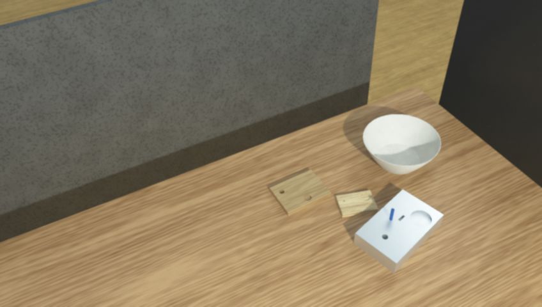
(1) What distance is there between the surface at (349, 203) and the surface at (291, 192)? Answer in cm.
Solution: 13.3
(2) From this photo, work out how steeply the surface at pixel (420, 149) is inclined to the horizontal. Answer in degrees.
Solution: 57
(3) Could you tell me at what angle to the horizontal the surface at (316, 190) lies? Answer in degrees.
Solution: 0
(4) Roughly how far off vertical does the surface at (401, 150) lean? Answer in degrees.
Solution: 90
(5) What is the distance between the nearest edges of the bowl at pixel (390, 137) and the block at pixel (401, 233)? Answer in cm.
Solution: 4.9
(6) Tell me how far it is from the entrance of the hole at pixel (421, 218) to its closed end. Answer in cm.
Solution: 0.9
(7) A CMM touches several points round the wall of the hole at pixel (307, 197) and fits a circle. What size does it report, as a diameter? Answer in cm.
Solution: 1.8
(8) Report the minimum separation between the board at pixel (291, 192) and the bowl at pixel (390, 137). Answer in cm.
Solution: 12.7
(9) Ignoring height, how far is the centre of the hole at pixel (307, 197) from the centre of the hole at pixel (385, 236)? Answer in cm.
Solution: 19.7
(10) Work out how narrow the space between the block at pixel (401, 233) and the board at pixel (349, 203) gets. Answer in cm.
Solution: 1.7
